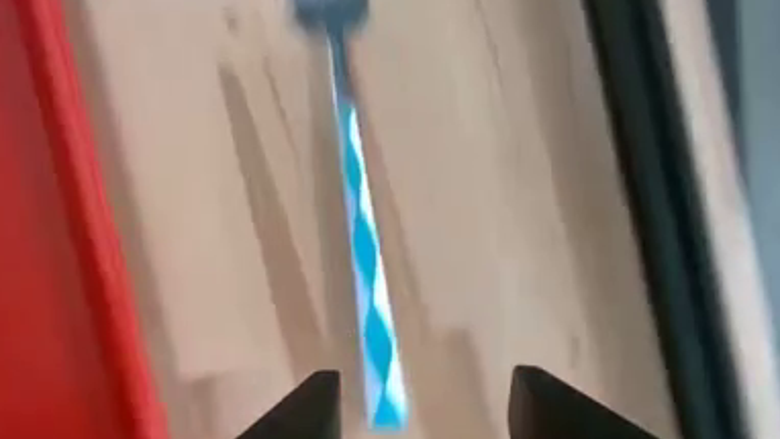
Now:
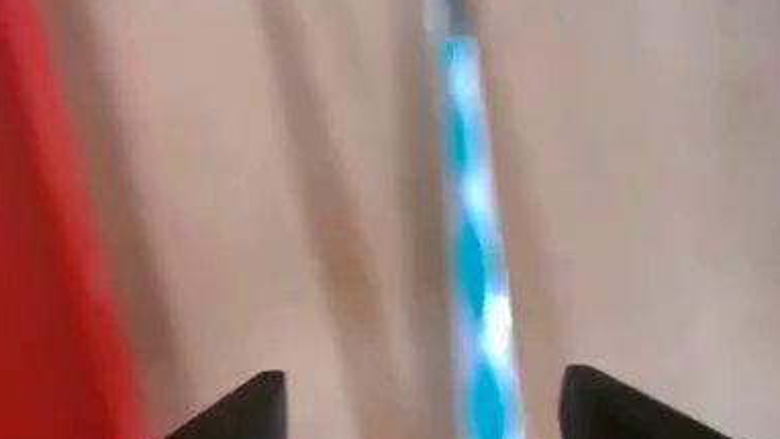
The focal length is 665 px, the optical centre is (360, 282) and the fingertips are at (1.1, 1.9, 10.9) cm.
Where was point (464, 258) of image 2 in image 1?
[359, 243]
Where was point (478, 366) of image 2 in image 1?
[371, 311]
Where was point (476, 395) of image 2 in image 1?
[370, 329]
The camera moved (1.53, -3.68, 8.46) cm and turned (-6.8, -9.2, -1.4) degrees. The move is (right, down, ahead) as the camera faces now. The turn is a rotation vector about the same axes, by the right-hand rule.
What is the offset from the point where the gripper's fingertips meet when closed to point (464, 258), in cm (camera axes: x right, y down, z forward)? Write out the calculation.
Match in image 1: (359, 243)
Lens distortion: small
Corrected for the turn = (359, 243) rotated by (6.8, 9.2, 1.4) degrees = (470, 163)
Disparity in y = 163 - 258 = -95 px
Pixels from centre = 163 - 282 = -119 px
Depth = (focal length * move down - pixels from centre * move ahead) / disparity = (665 * (-3.68) - (-119) * 8.46) / (-95) = (-2447.2 - (-1006.74)) / (-95) = -1440.46 / (-95) = 15.2 cm
Right of the camera = (x - centre x) * depth / focal length = (464 - 360) * 15.2 / 665 = 2.4 cm
Down from the camera = (y - centre y) * depth / focal length = (258 - 282) * 15.2 / 665 = -0.5 cm
Offset = (right, down, depth) - fingertips = (2.4, -0.5, 15.2) - (1.1, 1.9, 10.9) = (1.3, -2.4, 4.3) cm
Between the fingers? no
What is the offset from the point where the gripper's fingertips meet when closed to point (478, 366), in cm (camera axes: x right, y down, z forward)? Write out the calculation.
Match in image 1: (371, 311)
Lens distortion: small
Corrected for the turn = (371, 311) rotated by (6.8, 9.2, 1.4) degrees = (480, 233)
Disparity in y = 233 - 366 = -133 px
Pixels from centre = 233 - 282 = -49 px
Depth = (focal length * move down - pixels from centre * move ahead) / disparity = (665 * (-3.68) - (-49) * 8.46) / (-133) = (-2447.2 - (-414.54)) / (-133) = -2032.66 / (-133) = 15.3 cm
Right of the camera = (x - centre x) * depth / focal length = (478 - 360) * 15.3 / 665 = 2.7 cm
Down from the camera = (y - centre y) * depth / focal length = (366 - 282) * 15.3 / 665 = 1.9 cm
Offset = (right, down, depth) - fingertips = (2.7, 1.9, 15.3) - (1.1, 1.9, 10.9) = (1.6, 0.0, 4.4) cm
Between the fingers? no
